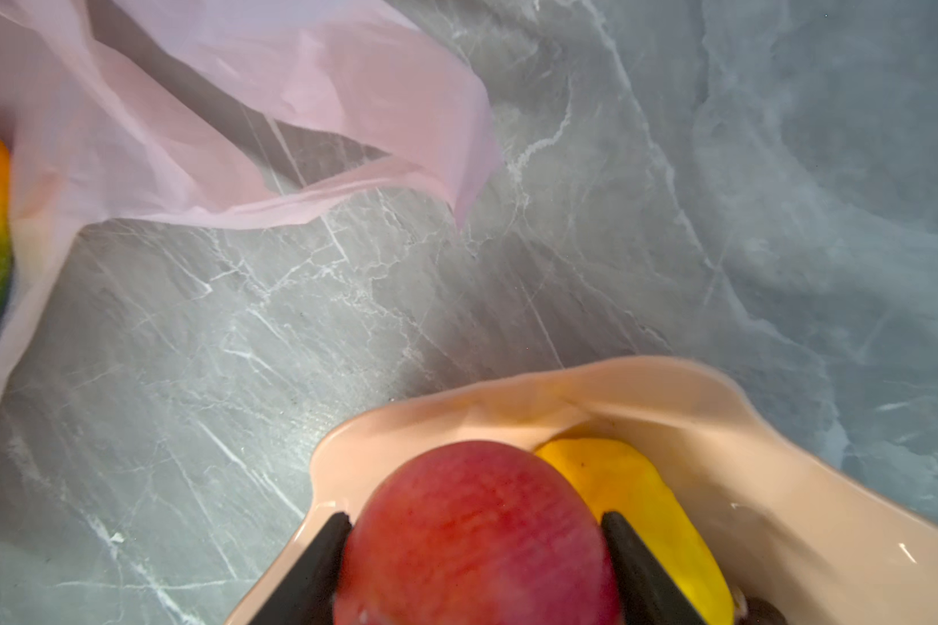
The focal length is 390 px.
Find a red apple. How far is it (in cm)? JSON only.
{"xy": [478, 579], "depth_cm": 6.6}
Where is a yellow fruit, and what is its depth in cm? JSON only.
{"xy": [611, 474], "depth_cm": 12.1}
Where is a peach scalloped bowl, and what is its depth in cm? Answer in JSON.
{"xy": [877, 586], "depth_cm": 12.5}
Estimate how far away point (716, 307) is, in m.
0.163
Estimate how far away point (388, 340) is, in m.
0.179
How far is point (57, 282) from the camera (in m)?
0.189
